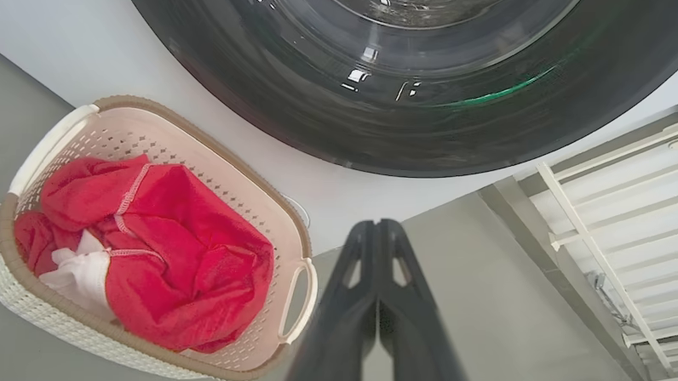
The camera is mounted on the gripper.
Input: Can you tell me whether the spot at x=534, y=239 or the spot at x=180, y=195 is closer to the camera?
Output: I'd say the spot at x=180, y=195.
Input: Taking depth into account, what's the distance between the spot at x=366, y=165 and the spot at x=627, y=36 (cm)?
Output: roughly 25.0 cm
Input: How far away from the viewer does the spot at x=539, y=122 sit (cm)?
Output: The depth is 35.5 cm.
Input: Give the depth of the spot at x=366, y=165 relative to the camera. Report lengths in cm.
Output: About 42.4 cm.
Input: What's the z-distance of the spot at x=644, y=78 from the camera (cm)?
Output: Depth: 30.3 cm.
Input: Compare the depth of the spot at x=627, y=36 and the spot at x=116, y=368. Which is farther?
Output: The spot at x=116, y=368, I'd say.
